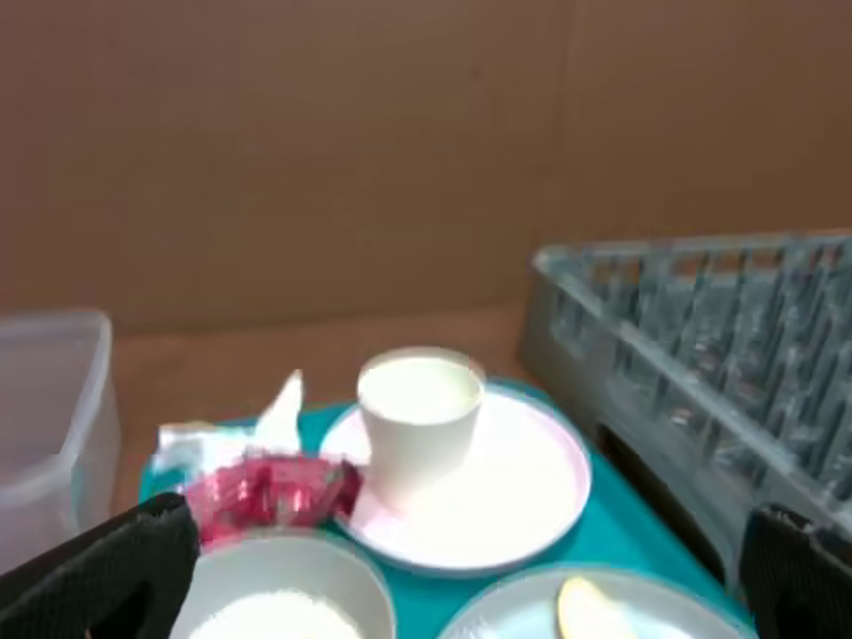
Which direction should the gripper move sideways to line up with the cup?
left
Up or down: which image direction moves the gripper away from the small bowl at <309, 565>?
up
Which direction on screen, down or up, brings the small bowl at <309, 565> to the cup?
up
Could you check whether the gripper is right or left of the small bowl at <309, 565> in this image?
right
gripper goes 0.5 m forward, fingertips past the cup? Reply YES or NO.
YES
